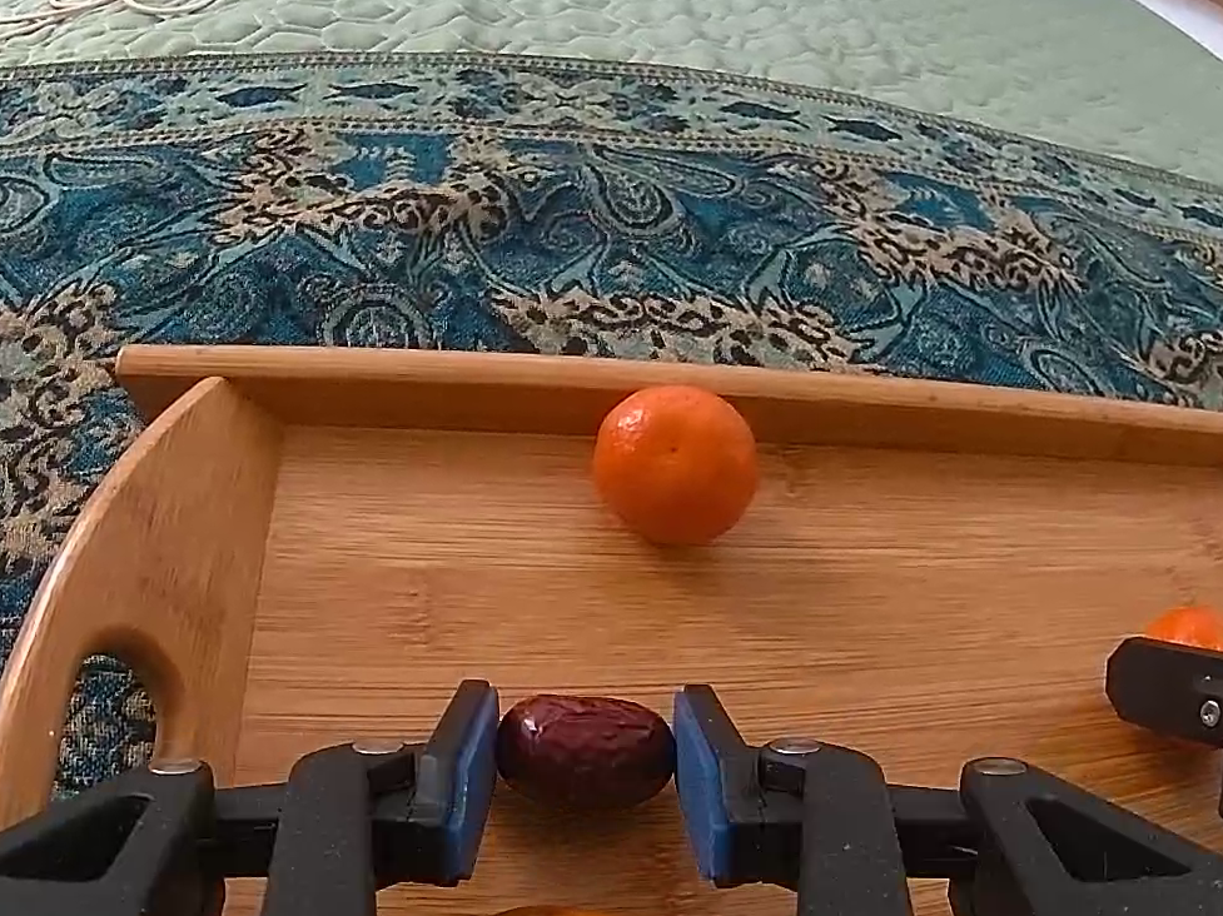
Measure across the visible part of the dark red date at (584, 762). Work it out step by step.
True size ~ 1.8 cm
Edge pixels: (582, 810), (588, 696)
Apparent size = sqrt((588 - 582)**2 + (810 - 696)**2) = 114 px
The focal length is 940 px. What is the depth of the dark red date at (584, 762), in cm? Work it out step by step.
Depth = focal length * true size / apparent size = 940 * 1.8 / 114 = 14.8 cm
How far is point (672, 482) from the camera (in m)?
0.196
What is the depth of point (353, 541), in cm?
20.1
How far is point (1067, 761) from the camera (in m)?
0.184
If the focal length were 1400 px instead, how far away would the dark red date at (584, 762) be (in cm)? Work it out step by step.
Depth = focal length * true size / apparent size = 1400 * 1.8 / 114 = 22.1 cm
